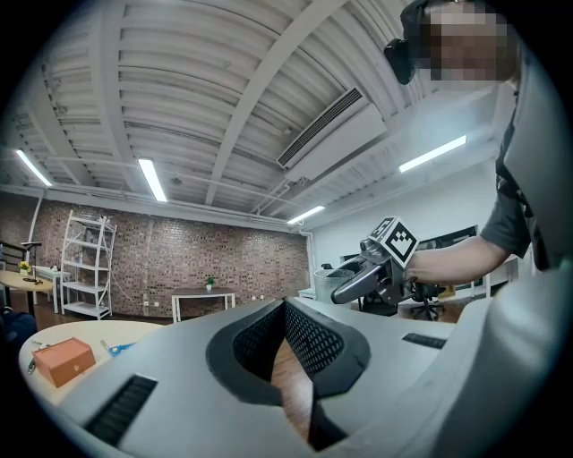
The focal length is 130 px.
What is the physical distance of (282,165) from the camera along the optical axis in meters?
1.87

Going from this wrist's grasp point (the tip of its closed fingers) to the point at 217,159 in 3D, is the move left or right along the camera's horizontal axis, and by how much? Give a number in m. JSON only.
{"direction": "left", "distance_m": 1.009}

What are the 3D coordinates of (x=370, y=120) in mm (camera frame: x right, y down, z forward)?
(951, -1226, 1147)

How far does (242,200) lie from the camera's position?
10.882ft

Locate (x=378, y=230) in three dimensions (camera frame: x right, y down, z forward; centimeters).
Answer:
(19.0, 0.6, 24.8)

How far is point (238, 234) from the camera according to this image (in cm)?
360.0

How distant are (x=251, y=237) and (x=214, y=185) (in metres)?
1.87

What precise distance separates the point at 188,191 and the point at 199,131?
5.669ft

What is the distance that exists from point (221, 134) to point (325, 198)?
112.11 inches

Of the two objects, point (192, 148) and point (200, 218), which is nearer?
point (192, 148)

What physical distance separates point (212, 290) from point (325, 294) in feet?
10.28

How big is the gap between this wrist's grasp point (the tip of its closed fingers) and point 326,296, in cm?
14.8

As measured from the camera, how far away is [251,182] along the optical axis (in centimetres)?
270.4

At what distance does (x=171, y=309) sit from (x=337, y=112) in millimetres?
4502

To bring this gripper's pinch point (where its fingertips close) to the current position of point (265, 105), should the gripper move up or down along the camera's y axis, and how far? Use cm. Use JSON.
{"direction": "up", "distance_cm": 147.2}

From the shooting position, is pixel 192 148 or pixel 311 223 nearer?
pixel 192 148

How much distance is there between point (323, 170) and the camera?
2.04 meters

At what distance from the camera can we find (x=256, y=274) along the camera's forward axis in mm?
3628

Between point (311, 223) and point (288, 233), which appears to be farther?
point (288, 233)

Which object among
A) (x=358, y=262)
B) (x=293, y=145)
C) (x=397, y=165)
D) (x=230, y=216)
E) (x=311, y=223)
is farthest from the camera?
(x=311, y=223)

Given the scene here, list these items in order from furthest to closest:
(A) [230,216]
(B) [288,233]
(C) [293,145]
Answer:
(B) [288,233], (A) [230,216], (C) [293,145]

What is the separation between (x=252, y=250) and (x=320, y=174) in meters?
2.67

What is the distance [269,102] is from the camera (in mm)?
1201

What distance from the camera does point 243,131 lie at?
1554mm

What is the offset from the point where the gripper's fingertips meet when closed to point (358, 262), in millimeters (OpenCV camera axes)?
(149, 23, 159)

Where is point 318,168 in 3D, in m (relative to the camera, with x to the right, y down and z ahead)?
(0.497, -0.931, 1.992)

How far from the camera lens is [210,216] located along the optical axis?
3.09 m
